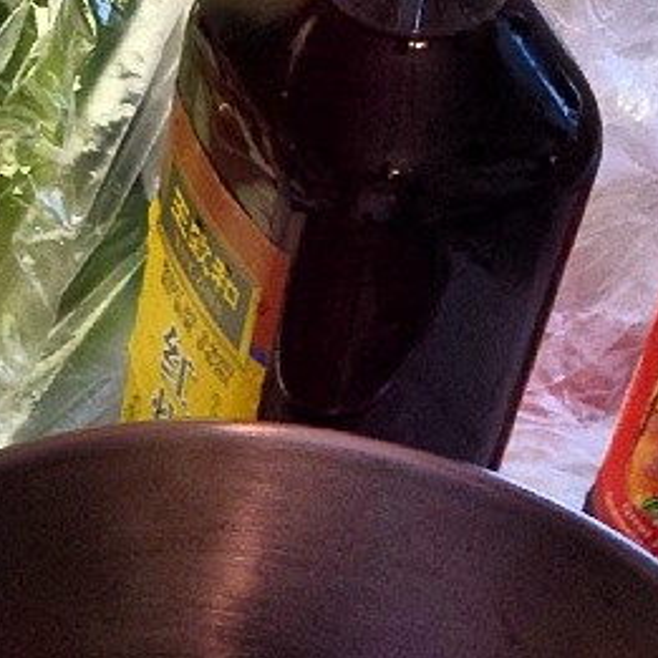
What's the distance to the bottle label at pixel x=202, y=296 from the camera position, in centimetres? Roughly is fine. It's about 72 cm away.
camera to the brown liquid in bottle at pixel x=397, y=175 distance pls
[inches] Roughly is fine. 26 in.
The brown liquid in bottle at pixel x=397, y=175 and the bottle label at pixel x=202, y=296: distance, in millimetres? About 69 mm apart.
